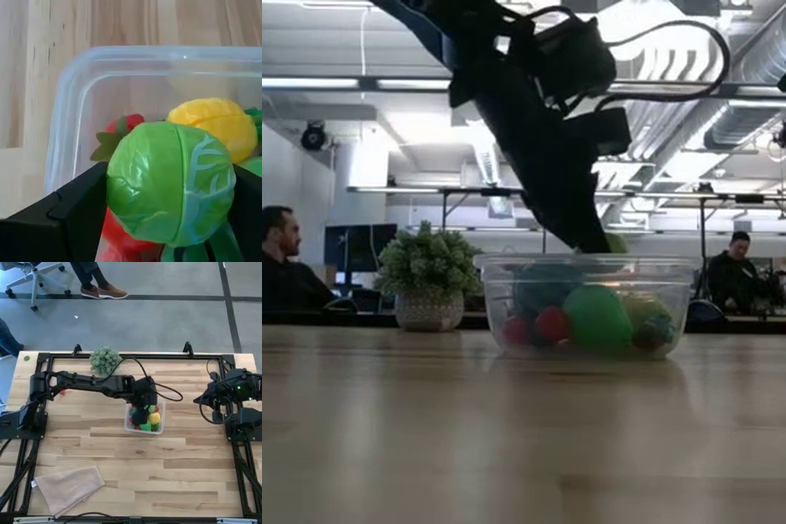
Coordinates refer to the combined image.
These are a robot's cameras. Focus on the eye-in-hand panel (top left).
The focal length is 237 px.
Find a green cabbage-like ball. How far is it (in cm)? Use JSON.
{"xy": [171, 181], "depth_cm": 7.8}
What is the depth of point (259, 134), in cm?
15.5
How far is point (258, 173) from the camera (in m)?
0.129
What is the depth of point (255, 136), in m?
0.144
